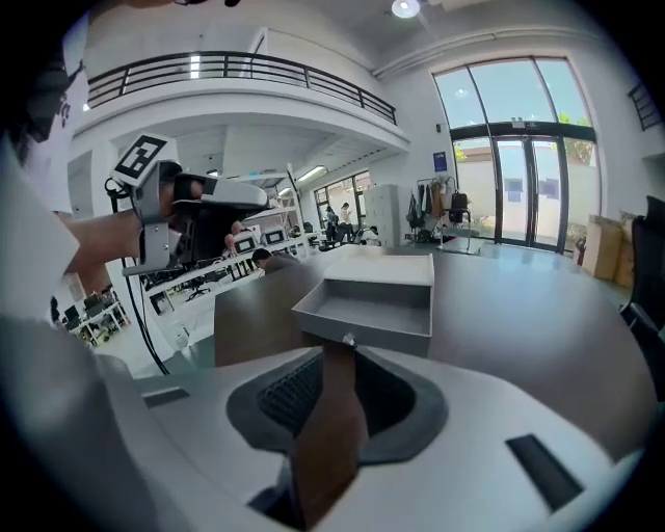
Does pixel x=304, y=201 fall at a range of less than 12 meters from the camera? yes
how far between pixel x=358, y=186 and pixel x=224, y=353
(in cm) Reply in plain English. The distance from pixel x=358, y=186 to pixel x=224, y=353 is 583.9 centimeters.
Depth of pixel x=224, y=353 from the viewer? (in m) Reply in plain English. Pixel x=224, y=353 lies at roughly 0.265 meters from the camera.
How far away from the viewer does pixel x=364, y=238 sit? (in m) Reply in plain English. The range from the camera to pixel x=364, y=238 is 3.709 meters.
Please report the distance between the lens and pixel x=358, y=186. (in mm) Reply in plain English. The distance between the lens and pixel x=358, y=186 is 5122 millimeters.
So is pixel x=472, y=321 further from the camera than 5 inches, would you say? yes
